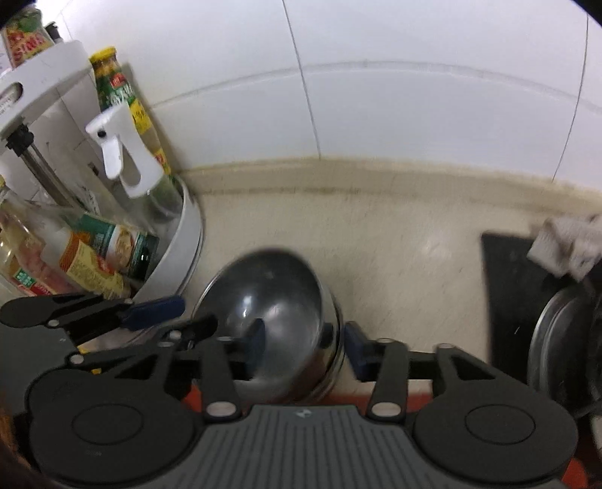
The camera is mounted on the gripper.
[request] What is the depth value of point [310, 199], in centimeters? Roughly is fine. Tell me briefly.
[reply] About 38 centimetres.
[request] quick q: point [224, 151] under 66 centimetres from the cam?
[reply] Yep
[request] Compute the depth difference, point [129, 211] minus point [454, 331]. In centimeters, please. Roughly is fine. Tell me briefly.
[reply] Point [129, 211] is farther by 8 centimetres.
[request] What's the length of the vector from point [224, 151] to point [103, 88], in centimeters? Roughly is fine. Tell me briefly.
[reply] It comes to 21 centimetres.
